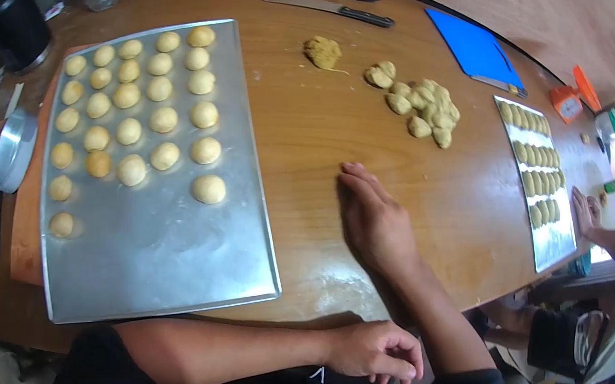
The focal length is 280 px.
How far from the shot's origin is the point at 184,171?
1.087 ft

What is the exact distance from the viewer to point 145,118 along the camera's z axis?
1.119ft

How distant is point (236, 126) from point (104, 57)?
0.871 feet

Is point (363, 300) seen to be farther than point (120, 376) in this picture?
Yes

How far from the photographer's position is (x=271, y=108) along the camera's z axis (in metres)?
0.41

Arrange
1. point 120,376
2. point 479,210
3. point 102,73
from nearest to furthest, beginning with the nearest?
1. point 120,376
2. point 102,73
3. point 479,210

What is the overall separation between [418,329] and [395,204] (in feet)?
0.62

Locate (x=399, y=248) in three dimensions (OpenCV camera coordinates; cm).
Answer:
(11.7, 6.9, 33.6)

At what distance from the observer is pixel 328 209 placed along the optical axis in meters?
0.39

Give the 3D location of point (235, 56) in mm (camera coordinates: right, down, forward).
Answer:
(-108, -213, 389)

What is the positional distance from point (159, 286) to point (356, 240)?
26.0 cm

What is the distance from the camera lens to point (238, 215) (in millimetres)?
333

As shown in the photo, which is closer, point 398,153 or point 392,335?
point 392,335

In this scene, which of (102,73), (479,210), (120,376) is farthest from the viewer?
(479,210)

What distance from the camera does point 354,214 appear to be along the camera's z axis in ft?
1.23

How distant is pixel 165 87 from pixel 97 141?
12.0cm

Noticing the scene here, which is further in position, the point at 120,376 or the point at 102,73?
the point at 102,73

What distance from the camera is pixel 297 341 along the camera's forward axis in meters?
0.28

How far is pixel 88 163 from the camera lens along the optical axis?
279 mm

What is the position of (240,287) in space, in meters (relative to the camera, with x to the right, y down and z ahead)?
(-0.078, 0.111, 0.307)

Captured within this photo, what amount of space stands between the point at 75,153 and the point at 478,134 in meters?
0.74

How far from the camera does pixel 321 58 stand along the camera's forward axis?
0.44 meters

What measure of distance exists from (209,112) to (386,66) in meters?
0.33
